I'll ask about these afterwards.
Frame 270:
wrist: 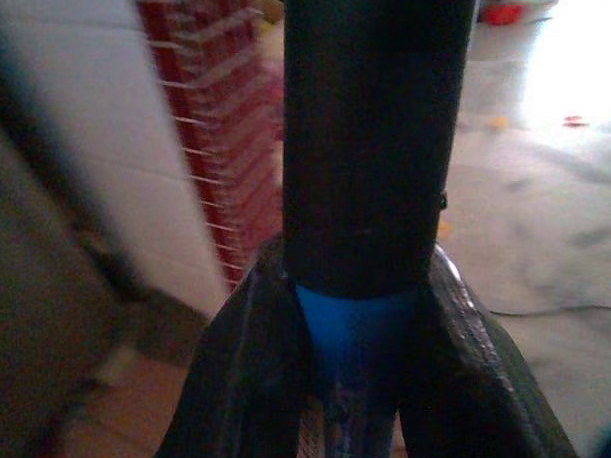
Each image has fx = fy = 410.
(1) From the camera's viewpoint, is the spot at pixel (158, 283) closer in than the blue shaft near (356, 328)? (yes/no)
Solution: No.
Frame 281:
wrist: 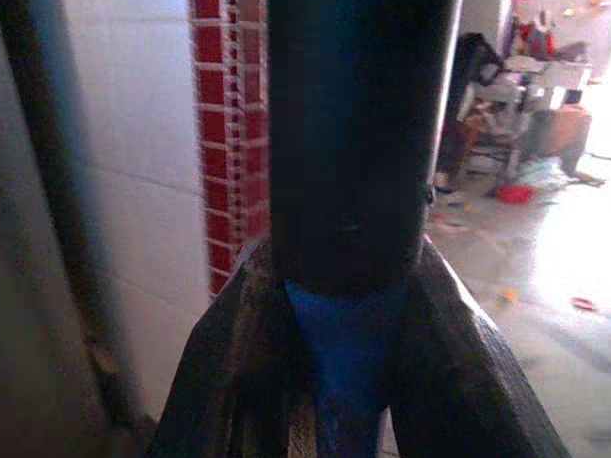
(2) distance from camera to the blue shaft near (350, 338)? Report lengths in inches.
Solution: 2.7 inches.
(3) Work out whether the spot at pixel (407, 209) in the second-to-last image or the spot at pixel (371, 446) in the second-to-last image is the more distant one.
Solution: The spot at pixel (371, 446) in the second-to-last image.
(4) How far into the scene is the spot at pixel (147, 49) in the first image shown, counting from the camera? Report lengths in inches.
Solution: 19.7 inches.
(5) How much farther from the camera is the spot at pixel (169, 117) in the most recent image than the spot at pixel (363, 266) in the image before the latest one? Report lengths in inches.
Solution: 20.6 inches.
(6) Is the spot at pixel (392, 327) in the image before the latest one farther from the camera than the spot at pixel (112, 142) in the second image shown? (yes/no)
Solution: No.
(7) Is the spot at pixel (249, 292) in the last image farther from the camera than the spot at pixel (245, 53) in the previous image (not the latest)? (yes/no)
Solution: No.
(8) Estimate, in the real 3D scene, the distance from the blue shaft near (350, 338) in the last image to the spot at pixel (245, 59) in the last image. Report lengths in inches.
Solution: 19.9 inches.
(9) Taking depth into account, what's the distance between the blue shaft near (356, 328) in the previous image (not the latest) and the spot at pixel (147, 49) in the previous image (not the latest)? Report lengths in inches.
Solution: 21.2 inches.
